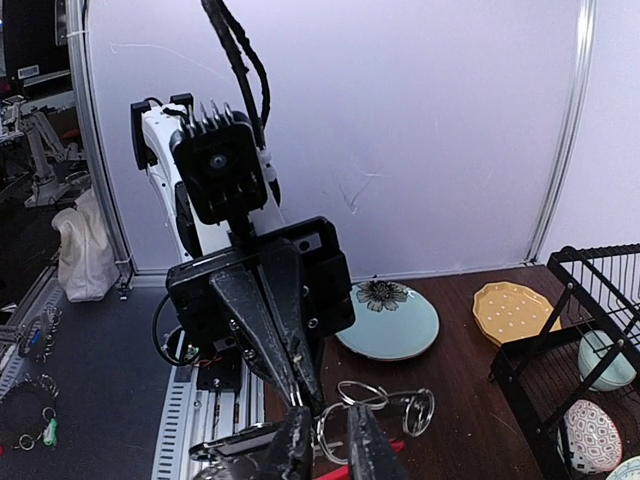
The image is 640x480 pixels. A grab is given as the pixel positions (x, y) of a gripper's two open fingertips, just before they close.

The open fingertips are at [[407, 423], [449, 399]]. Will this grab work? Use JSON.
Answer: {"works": false, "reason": "finger_hits_object"}

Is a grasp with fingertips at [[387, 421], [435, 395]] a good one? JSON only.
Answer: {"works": true}

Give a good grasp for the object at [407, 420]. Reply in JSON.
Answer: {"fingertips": [[377, 414], [436, 407]]}

